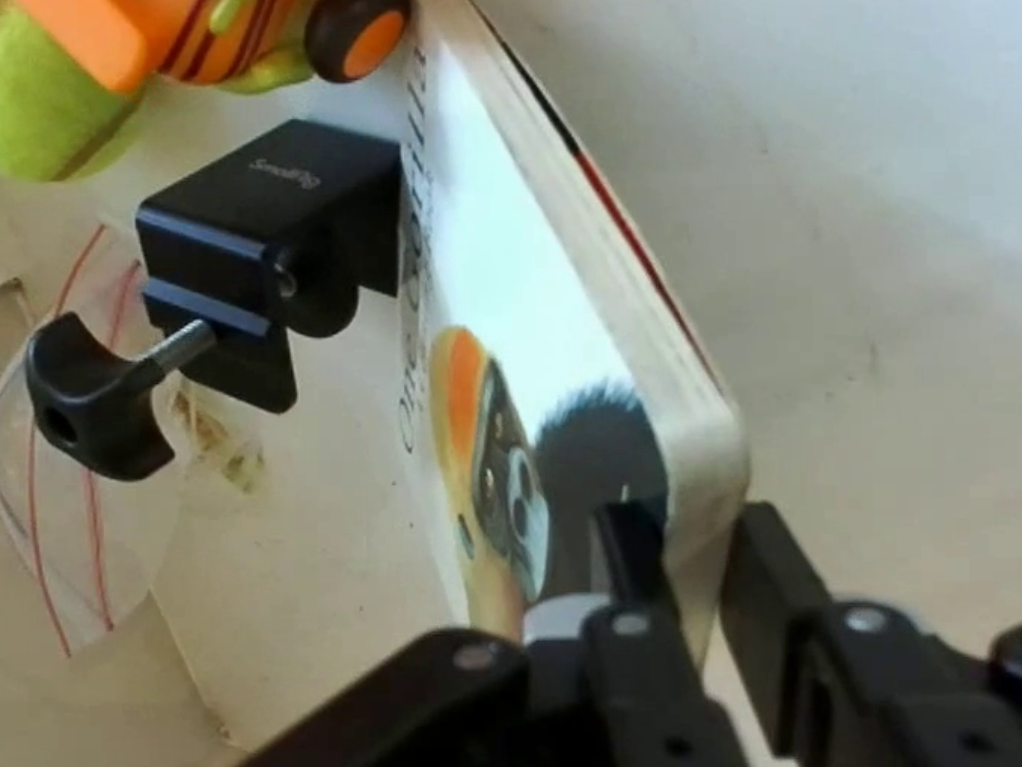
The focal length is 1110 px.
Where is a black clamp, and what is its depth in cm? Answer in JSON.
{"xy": [269, 235], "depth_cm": 28.4}
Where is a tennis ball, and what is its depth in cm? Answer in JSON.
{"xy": [21, 92], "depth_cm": 33.3}
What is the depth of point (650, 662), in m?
0.119
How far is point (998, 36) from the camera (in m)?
0.219
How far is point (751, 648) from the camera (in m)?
0.153
